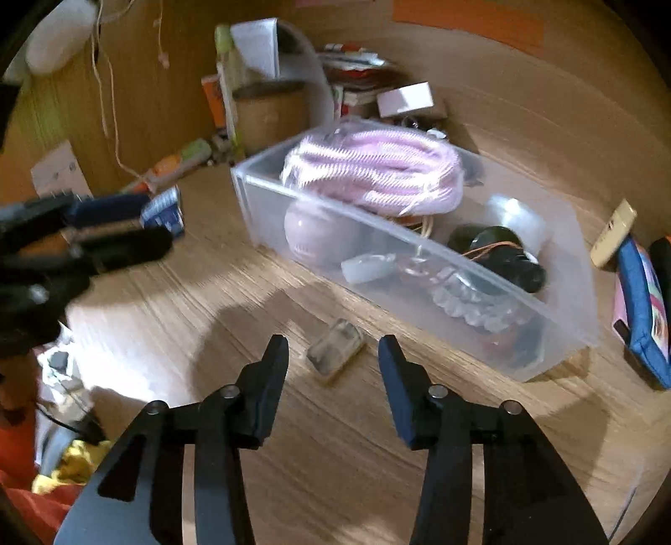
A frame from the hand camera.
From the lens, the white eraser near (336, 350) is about 156 millimeters away.
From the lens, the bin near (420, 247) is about 119 millimeters away.
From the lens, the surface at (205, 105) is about 330 millimeters away.
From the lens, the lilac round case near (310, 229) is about 164 millimeters away.
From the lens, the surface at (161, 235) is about 97 millimeters away.
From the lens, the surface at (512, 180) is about 184 millimeters away.
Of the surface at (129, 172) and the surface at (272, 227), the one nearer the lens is the surface at (272, 227).
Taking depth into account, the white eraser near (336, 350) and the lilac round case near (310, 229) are 78 millimeters apart.
